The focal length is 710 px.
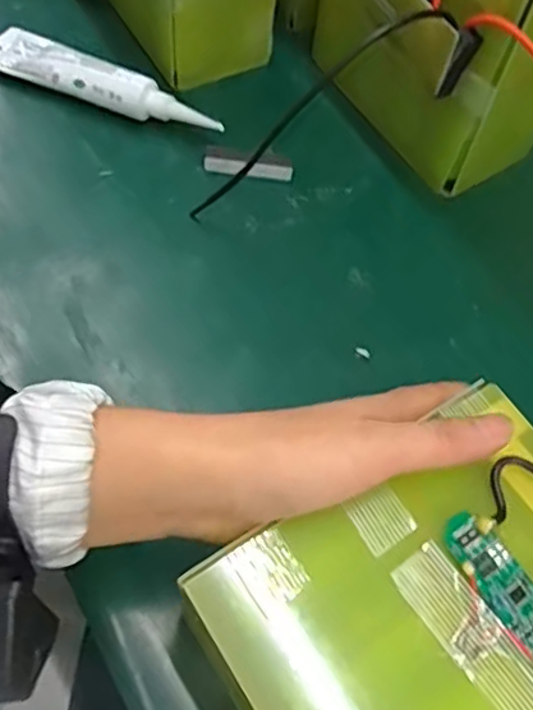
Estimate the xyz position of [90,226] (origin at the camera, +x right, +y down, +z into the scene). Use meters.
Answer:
(-0.096, -0.071, 0.395)

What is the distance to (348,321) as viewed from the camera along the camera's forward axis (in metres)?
0.382

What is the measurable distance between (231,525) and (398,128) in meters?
0.281

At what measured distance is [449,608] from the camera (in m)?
0.242

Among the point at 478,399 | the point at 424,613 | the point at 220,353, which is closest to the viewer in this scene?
the point at 424,613

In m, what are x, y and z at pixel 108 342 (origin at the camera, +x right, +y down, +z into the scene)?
(-0.079, -0.006, 0.363)

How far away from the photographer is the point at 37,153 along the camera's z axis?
415mm

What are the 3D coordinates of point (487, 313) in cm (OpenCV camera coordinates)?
(12.2, -2.3, 38.8)

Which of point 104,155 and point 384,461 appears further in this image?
point 104,155

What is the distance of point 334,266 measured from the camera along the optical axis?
40.1 cm

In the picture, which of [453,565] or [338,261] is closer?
[453,565]

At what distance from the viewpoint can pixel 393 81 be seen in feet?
1.363

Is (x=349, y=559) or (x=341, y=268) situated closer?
(x=349, y=559)

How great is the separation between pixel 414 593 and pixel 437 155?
268mm

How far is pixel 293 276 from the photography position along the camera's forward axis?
15.56 inches

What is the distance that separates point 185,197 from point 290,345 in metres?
0.112

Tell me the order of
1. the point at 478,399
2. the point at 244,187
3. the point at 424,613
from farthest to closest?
1. the point at 244,187
2. the point at 478,399
3. the point at 424,613

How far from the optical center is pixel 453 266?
40.4 cm

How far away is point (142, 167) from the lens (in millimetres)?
423

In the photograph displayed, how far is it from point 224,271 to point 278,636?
210 mm

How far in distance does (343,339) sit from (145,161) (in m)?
0.163

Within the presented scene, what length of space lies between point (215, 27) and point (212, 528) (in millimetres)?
312

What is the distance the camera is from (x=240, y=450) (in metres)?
0.242
